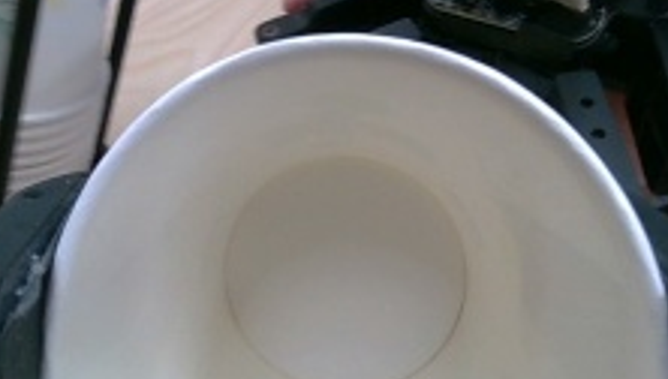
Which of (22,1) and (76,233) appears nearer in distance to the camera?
(76,233)

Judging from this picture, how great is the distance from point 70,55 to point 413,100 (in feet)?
0.445

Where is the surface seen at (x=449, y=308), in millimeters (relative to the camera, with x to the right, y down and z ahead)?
(18, 19, 107)

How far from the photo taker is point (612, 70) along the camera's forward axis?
7.18 inches

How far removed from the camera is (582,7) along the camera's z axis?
7.02 inches

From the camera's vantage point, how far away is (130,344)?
84 millimetres

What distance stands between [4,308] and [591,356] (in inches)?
2.61

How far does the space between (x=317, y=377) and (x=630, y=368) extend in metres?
0.056

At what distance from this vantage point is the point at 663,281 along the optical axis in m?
0.074

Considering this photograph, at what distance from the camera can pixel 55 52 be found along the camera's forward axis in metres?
0.175

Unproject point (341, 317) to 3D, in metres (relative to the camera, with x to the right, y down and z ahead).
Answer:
(0.001, 0.022, 0.112)

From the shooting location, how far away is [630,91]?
179mm

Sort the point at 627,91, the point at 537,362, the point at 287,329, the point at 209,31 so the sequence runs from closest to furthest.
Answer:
the point at 537,362 → the point at 287,329 → the point at 627,91 → the point at 209,31

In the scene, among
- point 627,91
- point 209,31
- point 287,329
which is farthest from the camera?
point 209,31

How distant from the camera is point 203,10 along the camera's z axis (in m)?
0.420

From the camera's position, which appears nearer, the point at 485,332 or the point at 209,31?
the point at 485,332

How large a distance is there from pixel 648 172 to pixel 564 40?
0.039 metres

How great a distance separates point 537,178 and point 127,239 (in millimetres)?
49

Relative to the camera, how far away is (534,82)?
176 millimetres

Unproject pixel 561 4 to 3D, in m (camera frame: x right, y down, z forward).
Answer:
(0.060, -0.050, 0.182)

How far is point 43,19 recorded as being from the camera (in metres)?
0.166

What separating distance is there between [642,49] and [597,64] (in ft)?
0.036

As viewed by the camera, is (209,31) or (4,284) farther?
(209,31)
